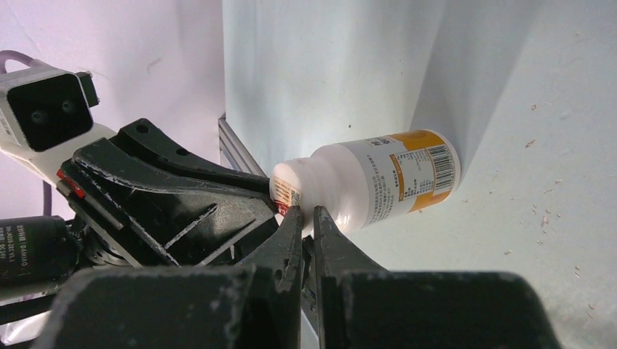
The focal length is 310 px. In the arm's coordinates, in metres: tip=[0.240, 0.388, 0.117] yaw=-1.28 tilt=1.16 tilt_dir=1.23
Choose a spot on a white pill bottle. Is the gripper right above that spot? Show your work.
White pill bottle: pixel (375, 178)
Spot straight below the gripper: (337, 205)
Error right in the picture ≈ 0.005 m
Error up in the picture ≈ 0.013 m
Picture right, in the arm's axes = (cos(yaw), sin(yaw)) = (cos(-1.28), sin(-1.28)) = (0.287, -0.958)
Picture up, in the arm's axes = (-sin(yaw), cos(yaw)) = (0.958, 0.287)
Move = error right × picture right + error up × picture up = 0.005 × (0.287, -0.958) + 0.013 × (0.958, 0.287) = (0.014, -0.001) m
Goal = tip + move = (0.240, 0.388) + (0.014, -0.001) = (0.254, 0.387) m
Distance to move = √(0.014² + (-0.001)²) = 0.014 m
Lined up (within 0.02 m)? 0.014 < 0.02, so yes
